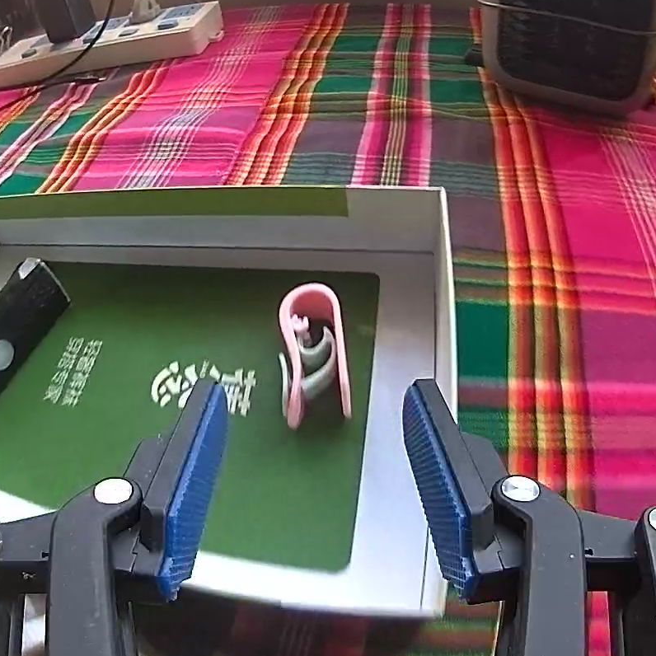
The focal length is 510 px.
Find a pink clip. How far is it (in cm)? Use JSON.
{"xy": [311, 358], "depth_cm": 16.8}
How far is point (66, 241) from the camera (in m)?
0.241
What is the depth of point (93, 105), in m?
0.361
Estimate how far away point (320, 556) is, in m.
0.136
